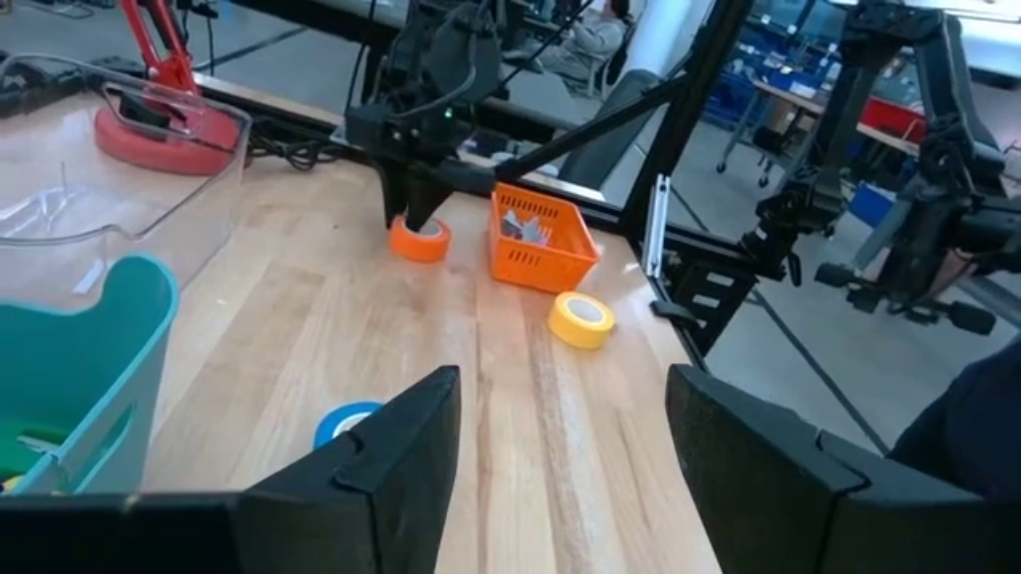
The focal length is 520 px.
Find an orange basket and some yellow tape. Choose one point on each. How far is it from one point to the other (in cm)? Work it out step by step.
Orange basket: at (551, 265), depth ~ 53.2 cm
Yellow tape: at (579, 316), depth ~ 48.9 cm
Difference in the image plane ~ 5.6 cm
Depth difference = 53.2 - 48.9 = 4.3 cm
Straight-line distance = sqrt(difference in the image plane**2 + depth difference**2) = sqrt(5.6**2 + 4.3**2) = 7.1 cm
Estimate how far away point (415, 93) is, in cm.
45.6
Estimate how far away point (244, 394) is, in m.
0.325
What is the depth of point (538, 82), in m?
1.249
